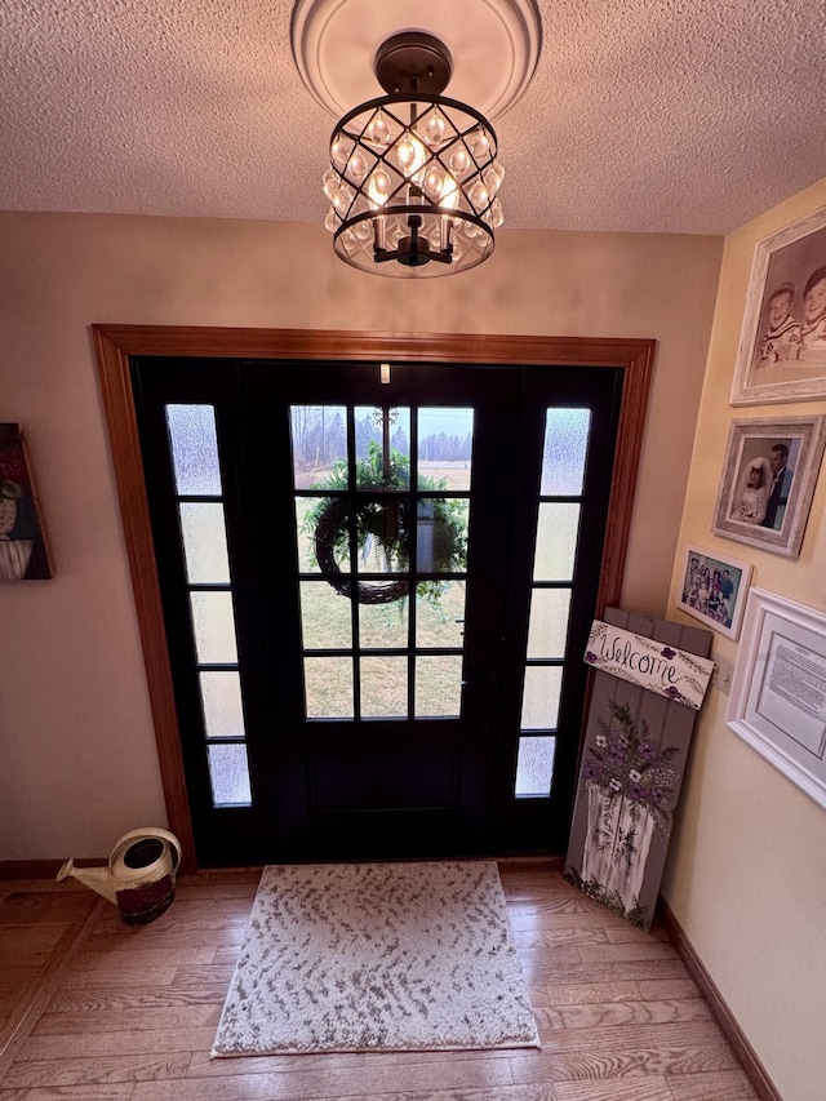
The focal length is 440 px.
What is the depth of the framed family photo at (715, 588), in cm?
147.1
